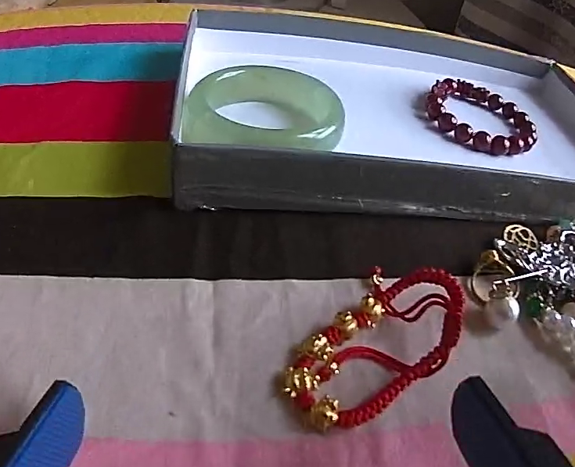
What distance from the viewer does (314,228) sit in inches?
7.72

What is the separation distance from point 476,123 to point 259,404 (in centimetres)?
23.0

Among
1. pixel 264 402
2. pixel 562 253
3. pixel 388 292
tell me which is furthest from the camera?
pixel 562 253

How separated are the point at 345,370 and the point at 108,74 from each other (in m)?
0.229

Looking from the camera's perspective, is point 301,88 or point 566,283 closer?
point 566,283

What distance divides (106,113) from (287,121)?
0.097 m

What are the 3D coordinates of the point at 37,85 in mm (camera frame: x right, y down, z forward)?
(-153, -93, 258)

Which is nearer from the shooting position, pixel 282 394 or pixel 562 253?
pixel 282 394

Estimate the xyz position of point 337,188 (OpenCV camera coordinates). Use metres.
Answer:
(0.020, -0.018, 0.192)

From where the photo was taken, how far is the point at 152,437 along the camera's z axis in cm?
12.5

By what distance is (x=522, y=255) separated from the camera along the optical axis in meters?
0.190

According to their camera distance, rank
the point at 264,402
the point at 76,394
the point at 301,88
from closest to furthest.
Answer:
the point at 76,394, the point at 264,402, the point at 301,88

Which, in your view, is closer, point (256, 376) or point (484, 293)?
point (256, 376)

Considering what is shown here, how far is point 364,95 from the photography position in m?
0.286

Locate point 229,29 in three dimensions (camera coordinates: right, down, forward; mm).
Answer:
(-37, -136, 299)

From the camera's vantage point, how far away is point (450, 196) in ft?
0.658

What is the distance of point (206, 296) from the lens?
0.164m

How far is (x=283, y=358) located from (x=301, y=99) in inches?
5.83

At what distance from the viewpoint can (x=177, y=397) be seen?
13.6cm

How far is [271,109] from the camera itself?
0.253m

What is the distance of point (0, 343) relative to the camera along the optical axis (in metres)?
0.137

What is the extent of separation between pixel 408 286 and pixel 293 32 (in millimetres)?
212

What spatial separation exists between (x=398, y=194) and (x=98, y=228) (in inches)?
4.83
